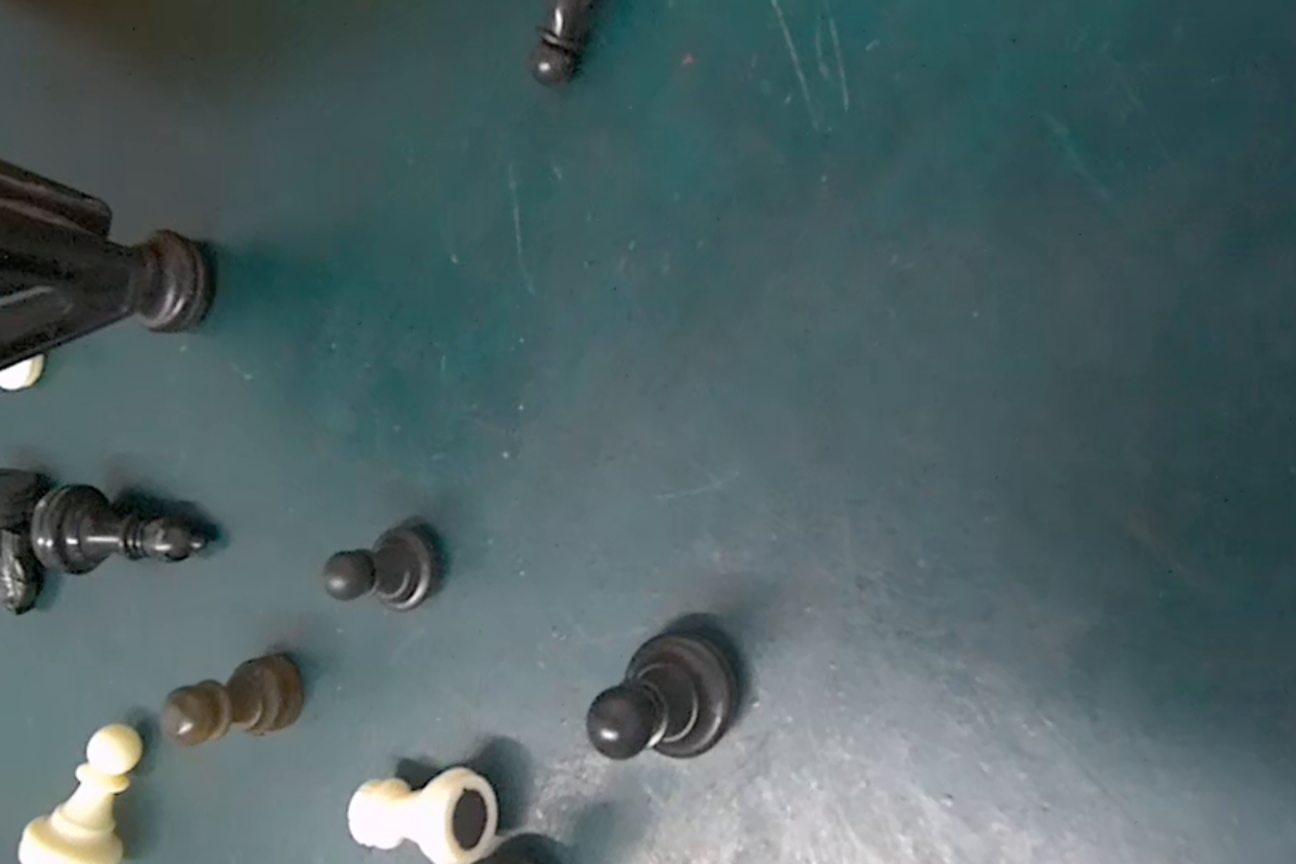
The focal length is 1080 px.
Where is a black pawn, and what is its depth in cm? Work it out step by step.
Pixel: (664, 714)
Edge pixels: (661, 634), (664, 754)
Apparent span = sqrt((664 - 661)^2 + (754 - 634)^2) = 120 px
Actual span ≈ 2.0 cm
Depth = focal length * actual span / apparent span = 1080 * 2.0 / 120 = 18.0 cm
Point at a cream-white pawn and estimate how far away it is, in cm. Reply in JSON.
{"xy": [68, 840], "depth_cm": 25.0}
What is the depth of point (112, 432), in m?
0.261
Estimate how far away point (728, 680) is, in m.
0.194
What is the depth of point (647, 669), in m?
0.193
